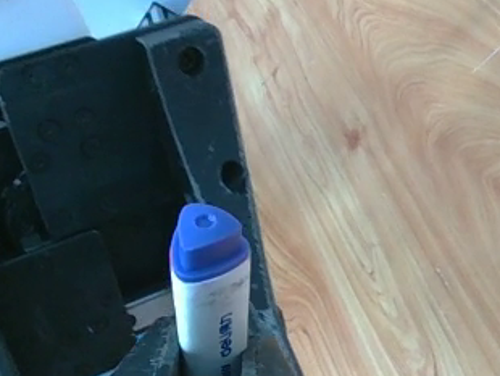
Query: Do you know how wide the dark blue pen cap at (210,249) is? In centimeters, please. Return JSON.
Result: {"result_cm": 1.2}
Query: Compute the depth of the dark blue pen cap at (210,249) in camera coordinates. In centimeters, please. Return JSON.
Result: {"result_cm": 10.8}
